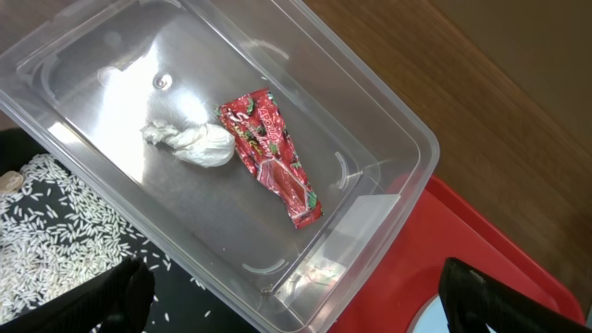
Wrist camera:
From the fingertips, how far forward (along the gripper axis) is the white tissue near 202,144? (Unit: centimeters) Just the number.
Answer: 15.7
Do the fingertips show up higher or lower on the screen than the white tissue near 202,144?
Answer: lower
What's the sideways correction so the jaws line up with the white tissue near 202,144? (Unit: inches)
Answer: left by 3.0
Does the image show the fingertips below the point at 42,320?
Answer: no
